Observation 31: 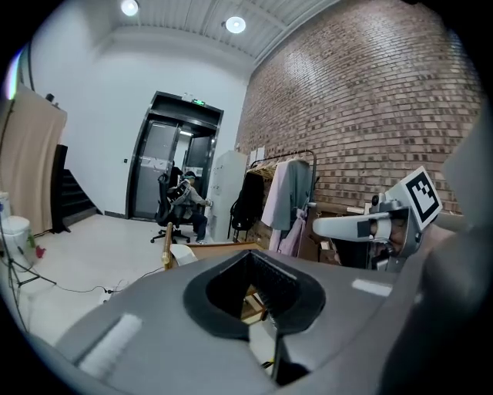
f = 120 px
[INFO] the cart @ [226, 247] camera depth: 74 centimetres
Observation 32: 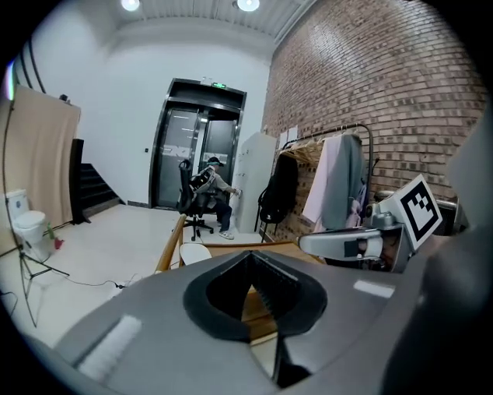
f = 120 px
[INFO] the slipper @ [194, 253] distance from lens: 41 centimetres
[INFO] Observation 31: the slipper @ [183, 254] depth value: 50 centimetres
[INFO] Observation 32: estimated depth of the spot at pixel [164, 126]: 217 centimetres
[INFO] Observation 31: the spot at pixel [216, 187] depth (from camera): 250 centimetres
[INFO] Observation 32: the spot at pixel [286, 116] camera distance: 168 centimetres
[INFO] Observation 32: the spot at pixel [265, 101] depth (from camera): 254 centimetres
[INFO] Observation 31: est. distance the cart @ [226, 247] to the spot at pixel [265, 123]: 211 centimetres
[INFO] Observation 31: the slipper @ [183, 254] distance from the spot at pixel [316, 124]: 163 centimetres
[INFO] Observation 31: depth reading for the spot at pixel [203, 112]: 267 centimetres
